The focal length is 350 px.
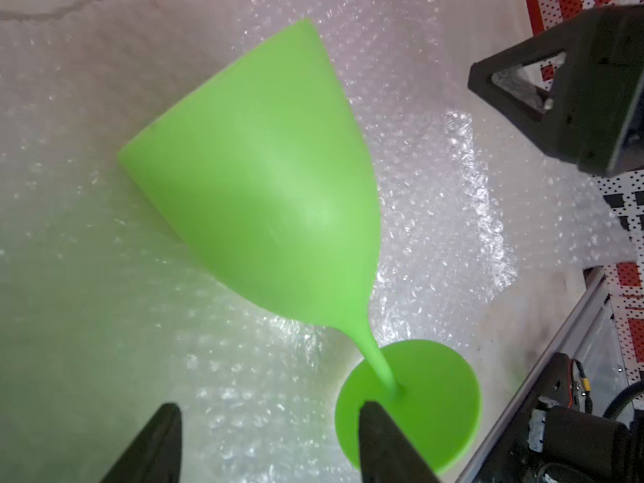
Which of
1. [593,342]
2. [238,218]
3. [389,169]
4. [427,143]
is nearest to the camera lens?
[238,218]

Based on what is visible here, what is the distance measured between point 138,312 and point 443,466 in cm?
13.7

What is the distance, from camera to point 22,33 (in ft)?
0.39

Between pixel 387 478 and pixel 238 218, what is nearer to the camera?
pixel 387 478

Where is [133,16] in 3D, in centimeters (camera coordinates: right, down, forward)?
(-8.7, -9.8, 14.7)

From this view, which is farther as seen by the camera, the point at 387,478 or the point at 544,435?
the point at 544,435

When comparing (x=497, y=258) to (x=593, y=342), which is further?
(x=593, y=342)

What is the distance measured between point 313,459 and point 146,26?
0.23 metres

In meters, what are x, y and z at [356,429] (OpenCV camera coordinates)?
(0.015, 0.082, 0.174)

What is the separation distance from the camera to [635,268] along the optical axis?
583mm

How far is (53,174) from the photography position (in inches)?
4.83

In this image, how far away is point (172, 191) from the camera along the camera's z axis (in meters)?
0.10

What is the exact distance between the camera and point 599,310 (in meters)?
0.58

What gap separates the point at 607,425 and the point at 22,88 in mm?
456

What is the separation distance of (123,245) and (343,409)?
13.0cm

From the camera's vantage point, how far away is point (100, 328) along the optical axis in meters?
0.13

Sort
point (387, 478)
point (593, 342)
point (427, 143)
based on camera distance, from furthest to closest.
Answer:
point (593, 342)
point (427, 143)
point (387, 478)

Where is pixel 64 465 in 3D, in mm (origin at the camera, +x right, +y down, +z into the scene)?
(-99, 81, 125)

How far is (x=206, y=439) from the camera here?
6.40 inches

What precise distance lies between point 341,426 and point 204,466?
6.8 centimetres

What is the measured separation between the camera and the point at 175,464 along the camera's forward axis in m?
0.09

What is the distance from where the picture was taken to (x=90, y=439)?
0.13 metres

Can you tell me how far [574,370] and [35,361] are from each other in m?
0.52
